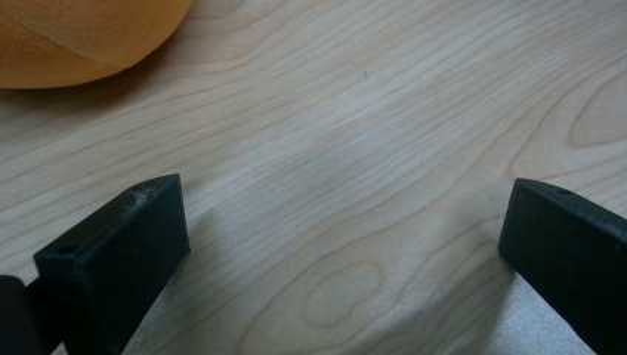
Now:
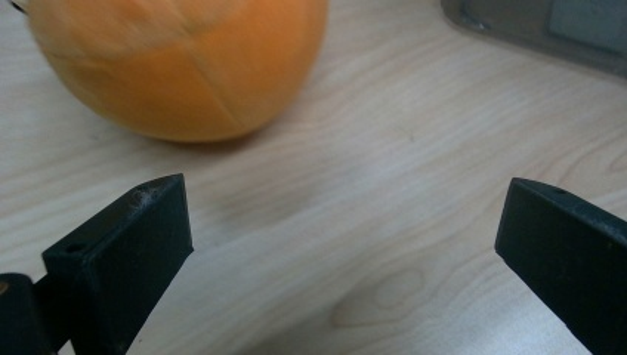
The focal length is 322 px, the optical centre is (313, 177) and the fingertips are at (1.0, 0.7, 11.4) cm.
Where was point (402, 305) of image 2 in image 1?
[351, 319]
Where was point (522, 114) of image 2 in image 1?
[518, 34]
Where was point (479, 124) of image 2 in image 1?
[460, 50]
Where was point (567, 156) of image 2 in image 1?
[582, 84]
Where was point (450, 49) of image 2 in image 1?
out of view
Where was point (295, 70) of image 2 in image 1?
out of view
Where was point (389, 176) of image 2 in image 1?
[332, 127]
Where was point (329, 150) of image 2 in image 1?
[246, 97]
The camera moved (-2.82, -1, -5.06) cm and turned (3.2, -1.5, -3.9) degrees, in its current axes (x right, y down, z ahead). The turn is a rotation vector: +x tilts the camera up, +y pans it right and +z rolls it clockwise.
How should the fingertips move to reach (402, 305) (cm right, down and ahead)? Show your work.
Same point in image 1: (351, 319)
Lens distortion: small
Corrected for the turn = (351, 319) rotated by (-3.2, 1.5, 3.9) degrees = (350, 344)
Parallax in x = 350 - 402 = -52 px
Pixels from centre = 350 - 313 = 37 px
Depth = (focal length × move right - pixels from centre × move ahead) / parallax = (322 × (-2.82) - 37 × (-5.06)) / (-52) = (-908.04 - (-187.22)) / (-52) = -720.82 / (-52) = 13.9 cm
Right of the camera = (x - centre x) × depth / focal length = (402 - 313) × 13.9 / 322 = 3.8 cm
Down from the camera = (y - centre y) × depth / focal length = (305 - 177) × 13.9 / 322 = 5.5 cm
From the fingertips = (right, down, depth) - fingertips = (3.8, 5.5, 13.9) - (1.0, 0.7, 11.4) = (2.8, 4.8, 2.5) cm
Is that point where the fingertips would close? no
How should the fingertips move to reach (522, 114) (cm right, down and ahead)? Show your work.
Same point in image 1: (518, 34)
Lens distortion: small
Corrected for the turn = (518, 34) rotated by (-3.2, 1.5, 3.9) degrees = (534, 67)
Parallax in y = 67 - 114 = -47 px
Pixels from centre = 67 - 177 = -110 px
Depth = (focal length × move down - pixels from centre × move ahead) / parallax = (322 × (-1) - (-110) × (-5.06)) / (-47) = (-322 - 556.6) / (-47) = -878.6 / (-47) = 18.7 cm
Right of the camera ≈ 12.3 cm
Down from the camera ≈ -3.7 cm
From the fingertips = (right, down, depth) - fingertips = (12.3, -3.7, 18.7) - (1.0, 0.7, 11.4) = (11.3, -4.4, 7.3) cm
Is that point where the fingertips would close? no
